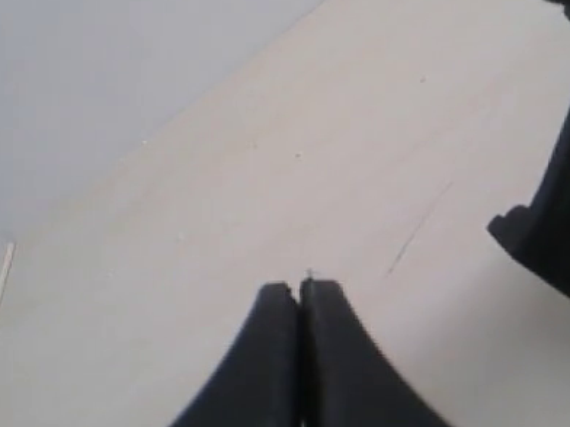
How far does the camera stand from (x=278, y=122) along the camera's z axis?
0.561 metres

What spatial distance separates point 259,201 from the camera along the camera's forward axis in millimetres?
505

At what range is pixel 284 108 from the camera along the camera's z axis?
571 millimetres

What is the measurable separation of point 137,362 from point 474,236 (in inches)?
9.30

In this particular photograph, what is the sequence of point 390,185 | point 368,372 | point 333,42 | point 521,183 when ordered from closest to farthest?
1. point 368,372
2. point 521,183
3. point 390,185
4. point 333,42

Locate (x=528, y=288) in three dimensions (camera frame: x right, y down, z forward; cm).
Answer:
(10.8, 3.3, 32.2)

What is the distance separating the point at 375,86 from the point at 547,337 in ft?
0.825

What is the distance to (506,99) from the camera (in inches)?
16.09

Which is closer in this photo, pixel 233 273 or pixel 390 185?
pixel 390 185

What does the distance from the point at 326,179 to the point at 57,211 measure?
1.198 feet

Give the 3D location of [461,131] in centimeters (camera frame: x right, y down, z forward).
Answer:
(10.3, -4.8, 41.6)

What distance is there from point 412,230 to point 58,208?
0.451 metres

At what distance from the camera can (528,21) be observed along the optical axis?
443 millimetres

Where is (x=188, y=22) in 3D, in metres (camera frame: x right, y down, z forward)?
(-0.089, -0.175, 0.644)

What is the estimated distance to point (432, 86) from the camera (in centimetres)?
46.3

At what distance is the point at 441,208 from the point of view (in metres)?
0.387

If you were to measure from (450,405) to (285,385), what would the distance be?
0.241 metres

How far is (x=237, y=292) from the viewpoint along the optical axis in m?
0.454

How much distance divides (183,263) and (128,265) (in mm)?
70

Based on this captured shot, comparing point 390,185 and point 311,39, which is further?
point 311,39

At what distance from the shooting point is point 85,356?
1.705 ft

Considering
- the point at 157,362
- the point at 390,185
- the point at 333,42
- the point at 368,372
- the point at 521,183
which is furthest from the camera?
the point at 333,42

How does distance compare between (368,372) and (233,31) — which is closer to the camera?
(368,372)
